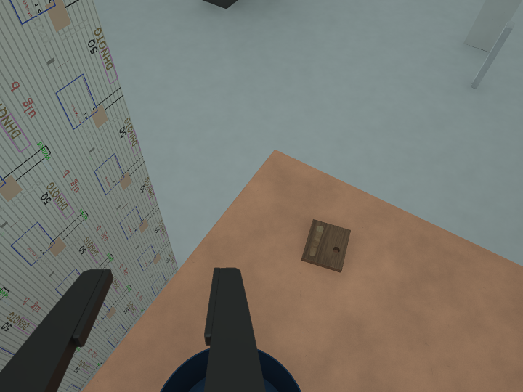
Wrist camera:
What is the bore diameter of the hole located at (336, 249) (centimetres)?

0.9

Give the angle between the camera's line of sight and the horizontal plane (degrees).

55

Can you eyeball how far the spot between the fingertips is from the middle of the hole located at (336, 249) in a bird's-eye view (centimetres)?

23.0

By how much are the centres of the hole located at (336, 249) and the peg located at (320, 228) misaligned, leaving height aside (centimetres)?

3.2

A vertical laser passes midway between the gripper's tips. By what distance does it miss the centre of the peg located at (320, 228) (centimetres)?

20.7

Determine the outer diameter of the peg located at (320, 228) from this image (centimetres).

0.8

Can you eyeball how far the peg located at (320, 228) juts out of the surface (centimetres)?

6.3

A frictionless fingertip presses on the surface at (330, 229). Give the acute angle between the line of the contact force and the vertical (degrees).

0

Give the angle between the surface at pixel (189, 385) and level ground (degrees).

85

